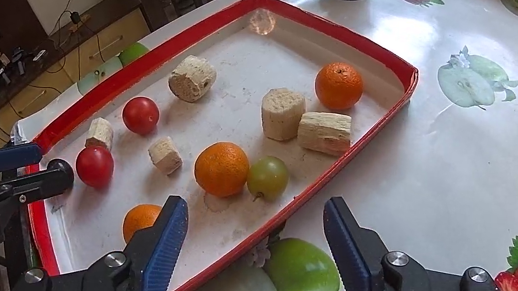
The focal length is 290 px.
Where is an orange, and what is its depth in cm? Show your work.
Location: (221, 171)
Endpoints: (209, 193), (234, 144)
Apparent size = sqrt((234 - 209)^2 + (193 - 144)^2) = 55 px
True size ≈ 3.5 cm
Depth = focal length * true size / apparent size = 290 * 3.5 / 55 = 18.5 cm
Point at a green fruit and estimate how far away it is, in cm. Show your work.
Location: (268, 173)
Endpoints: (265, 199), (270, 156)
Apparent size = sqrt((270 - 265)^2 + (199 - 156)^2) = 43 px
True size ≈ 2.6 cm
Depth = focal length * true size / apparent size = 290 * 2.6 / 43 = 17.5 cm
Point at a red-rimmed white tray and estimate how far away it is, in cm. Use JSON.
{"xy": [260, 44], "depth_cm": 29.2}
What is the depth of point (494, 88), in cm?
20.4
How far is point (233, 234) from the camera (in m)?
0.17
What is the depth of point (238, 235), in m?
0.17
